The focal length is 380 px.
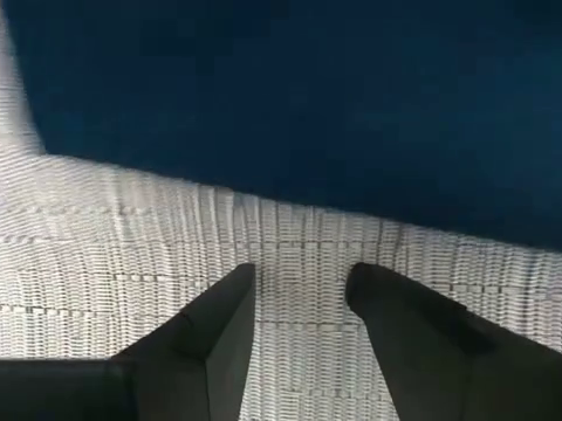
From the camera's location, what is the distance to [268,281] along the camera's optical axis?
0.370 feet

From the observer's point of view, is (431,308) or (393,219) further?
(393,219)

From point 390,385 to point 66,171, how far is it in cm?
11.0

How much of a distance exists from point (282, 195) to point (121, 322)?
6.5 cm

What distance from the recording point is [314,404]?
4.46 inches

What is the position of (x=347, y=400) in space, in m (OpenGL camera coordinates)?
(0.020, -0.056, -0.112)

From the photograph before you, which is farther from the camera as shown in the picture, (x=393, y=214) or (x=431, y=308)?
(x=393, y=214)

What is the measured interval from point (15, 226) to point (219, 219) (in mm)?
67

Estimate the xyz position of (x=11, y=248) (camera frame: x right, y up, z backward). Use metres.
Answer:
(-0.087, -0.012, -0.120)

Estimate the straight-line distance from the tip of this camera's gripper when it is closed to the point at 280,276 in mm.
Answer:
9

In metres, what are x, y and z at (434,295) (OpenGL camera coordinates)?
(0.033, -0.018, -0.082)

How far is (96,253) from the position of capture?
0.385ft

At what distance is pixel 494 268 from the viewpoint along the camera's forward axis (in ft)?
0.35

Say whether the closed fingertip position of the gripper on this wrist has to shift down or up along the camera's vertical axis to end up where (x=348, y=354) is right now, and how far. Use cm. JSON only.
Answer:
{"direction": "down", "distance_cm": 2.4}

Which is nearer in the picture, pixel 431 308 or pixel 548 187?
pixel 431 308

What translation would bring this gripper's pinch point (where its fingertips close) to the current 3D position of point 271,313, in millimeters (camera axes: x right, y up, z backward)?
(-11, -12, -4)

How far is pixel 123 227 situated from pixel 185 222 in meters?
0.02

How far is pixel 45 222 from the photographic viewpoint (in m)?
0.12

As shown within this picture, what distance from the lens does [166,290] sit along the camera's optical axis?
4.56 inches

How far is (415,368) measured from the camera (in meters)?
0.08

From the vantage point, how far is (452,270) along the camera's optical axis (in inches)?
4.24

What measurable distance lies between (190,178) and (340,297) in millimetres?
57

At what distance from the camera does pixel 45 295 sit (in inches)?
4.71

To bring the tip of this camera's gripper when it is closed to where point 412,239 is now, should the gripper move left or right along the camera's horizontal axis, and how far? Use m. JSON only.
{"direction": "right", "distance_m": 0.029}
